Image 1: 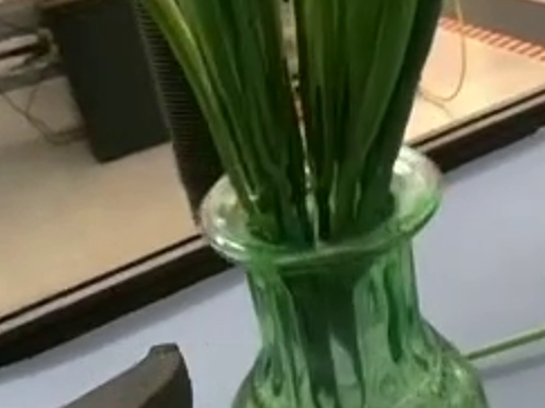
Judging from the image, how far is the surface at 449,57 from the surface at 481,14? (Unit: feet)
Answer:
1.8 feet
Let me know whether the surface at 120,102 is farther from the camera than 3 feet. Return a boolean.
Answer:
true
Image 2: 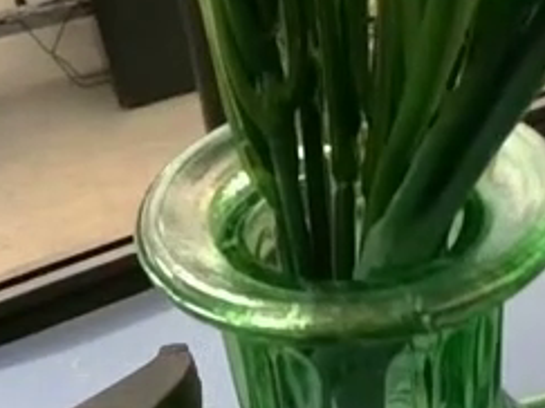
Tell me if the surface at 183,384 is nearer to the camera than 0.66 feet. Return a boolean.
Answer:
true
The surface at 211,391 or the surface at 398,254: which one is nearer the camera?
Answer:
the surface at 398,254
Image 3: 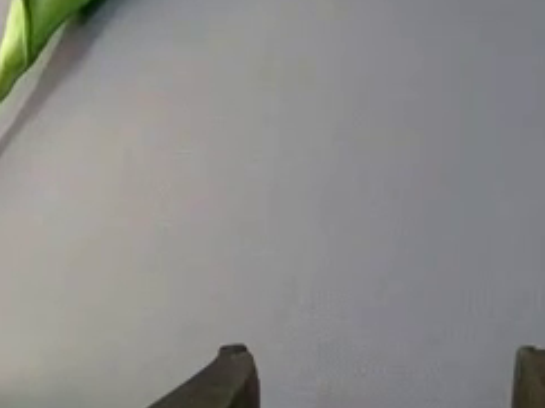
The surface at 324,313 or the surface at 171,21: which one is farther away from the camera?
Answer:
the surface at 171,21
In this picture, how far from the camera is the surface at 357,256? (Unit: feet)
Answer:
0.5 feet
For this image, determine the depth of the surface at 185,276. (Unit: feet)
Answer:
0.6 feet
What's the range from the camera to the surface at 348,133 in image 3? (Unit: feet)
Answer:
0.5 feet
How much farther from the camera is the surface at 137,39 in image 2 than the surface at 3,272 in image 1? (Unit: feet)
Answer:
1.1 feet
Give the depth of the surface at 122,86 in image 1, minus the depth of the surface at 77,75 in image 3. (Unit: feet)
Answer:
7.6 feet
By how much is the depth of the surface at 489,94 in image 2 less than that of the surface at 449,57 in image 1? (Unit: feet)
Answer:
9.4 feet
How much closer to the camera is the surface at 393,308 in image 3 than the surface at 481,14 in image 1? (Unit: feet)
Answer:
10.4 feet
